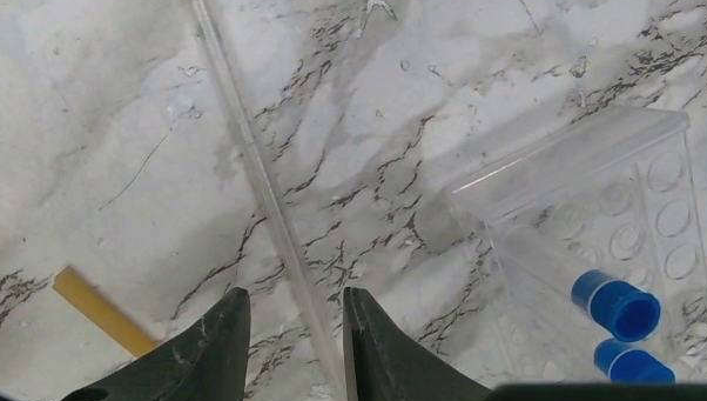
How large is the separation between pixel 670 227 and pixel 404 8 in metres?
0.152

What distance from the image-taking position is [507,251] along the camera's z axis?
0.683 feet

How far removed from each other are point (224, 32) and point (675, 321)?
23.7 centimetres

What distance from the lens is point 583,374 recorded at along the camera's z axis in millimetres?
238

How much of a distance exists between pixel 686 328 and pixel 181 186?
240 millimetres

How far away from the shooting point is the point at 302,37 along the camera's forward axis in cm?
17.4

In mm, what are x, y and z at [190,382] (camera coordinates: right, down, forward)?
(-26, 28, 76)

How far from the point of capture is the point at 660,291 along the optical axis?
237 millimetres

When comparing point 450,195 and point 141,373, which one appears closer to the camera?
point 141,373

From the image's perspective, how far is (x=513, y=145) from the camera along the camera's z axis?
0.202 meters

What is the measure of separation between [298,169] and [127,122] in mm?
60

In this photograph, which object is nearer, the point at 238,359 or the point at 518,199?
the point at 238,359

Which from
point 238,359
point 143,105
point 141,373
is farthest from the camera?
point 143,105

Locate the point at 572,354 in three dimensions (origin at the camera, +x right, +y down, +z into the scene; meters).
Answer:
(0.100, 0.070, 0.233)

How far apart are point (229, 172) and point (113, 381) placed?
10.9 centimetres

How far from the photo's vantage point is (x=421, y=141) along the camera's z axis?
0.633ft

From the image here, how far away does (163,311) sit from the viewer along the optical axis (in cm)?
18.6

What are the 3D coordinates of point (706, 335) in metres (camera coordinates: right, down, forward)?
(0.171, 0.066, 0.251)

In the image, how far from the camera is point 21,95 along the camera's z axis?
0.158 meters

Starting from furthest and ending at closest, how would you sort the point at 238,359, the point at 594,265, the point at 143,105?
the point at 594,265, the point at 143,105, the point at 238,359

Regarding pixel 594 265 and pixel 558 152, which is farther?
pixel 594 265

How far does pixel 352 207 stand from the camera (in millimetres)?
193

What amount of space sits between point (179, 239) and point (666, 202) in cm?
20.2
